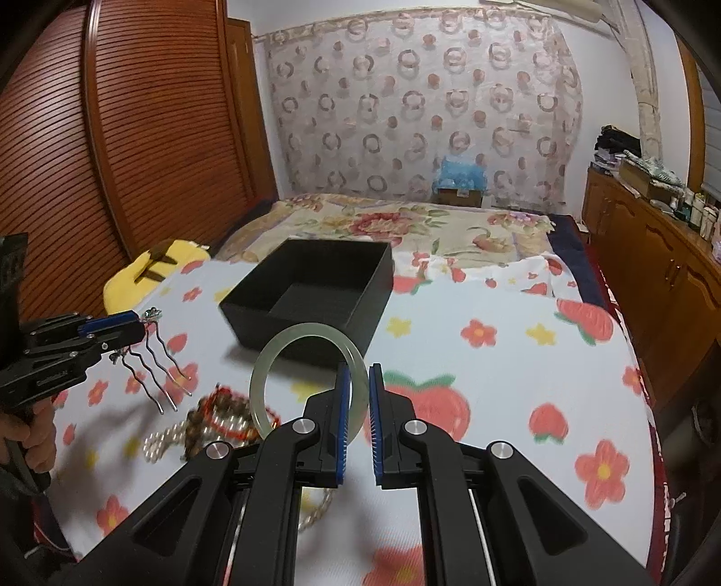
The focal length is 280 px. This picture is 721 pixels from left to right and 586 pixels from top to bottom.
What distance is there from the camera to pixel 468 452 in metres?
0.071

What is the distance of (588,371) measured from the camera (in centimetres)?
18.1

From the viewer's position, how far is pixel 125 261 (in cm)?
70.7

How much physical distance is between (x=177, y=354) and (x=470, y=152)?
6.659ft

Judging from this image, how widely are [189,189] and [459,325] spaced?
3.688ft

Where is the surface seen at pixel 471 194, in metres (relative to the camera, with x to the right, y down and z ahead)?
(0.733, -0.722, 1.613)

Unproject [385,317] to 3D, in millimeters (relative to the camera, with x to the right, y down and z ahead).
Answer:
(27, 13, 275)

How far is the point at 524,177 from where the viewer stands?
1541 mm

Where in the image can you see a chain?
[211, 424]

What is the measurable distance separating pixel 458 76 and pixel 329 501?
2.121m

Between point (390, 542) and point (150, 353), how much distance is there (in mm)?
331

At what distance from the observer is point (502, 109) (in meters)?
1.336

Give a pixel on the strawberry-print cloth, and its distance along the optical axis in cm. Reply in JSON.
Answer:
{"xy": [495, 360], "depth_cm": 21.4}

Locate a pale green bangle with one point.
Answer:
[306,378]

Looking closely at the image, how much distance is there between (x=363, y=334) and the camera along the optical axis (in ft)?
0.749

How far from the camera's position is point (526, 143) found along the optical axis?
140.1 cm

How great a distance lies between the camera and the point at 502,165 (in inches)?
62.11

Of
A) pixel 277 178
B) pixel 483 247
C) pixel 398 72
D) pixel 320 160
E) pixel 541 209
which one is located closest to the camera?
pixel 483 247

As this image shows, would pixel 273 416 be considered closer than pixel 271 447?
No

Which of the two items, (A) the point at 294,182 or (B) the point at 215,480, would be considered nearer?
(B) the point at 215,480

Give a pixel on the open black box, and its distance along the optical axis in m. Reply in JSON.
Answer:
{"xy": [311, 288], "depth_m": 0.330}
